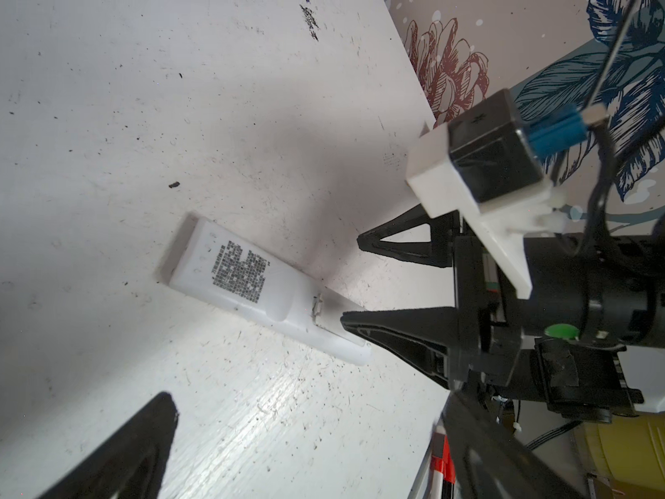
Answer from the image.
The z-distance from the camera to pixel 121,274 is 0.158 m.
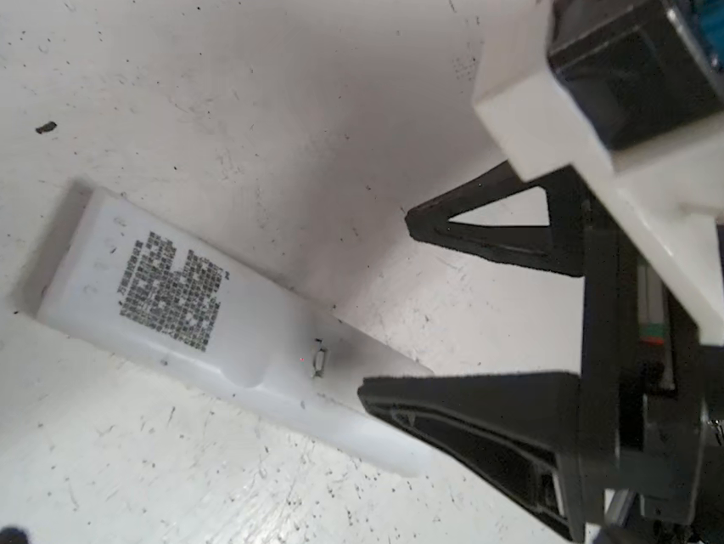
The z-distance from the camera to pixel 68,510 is 0.184 m.
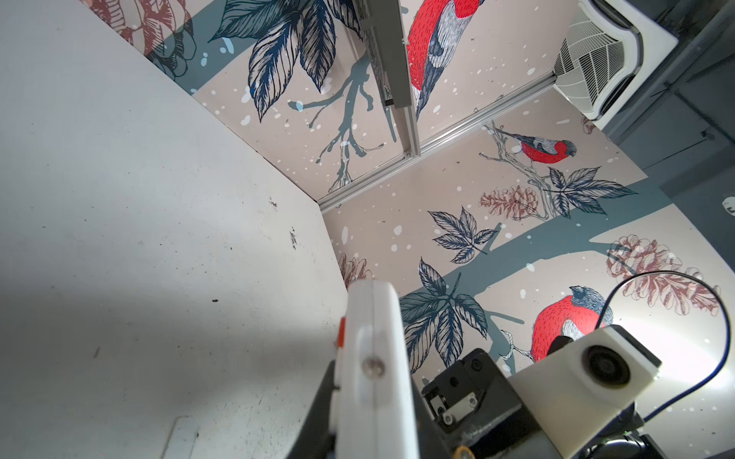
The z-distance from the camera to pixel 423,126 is 0.883 m.
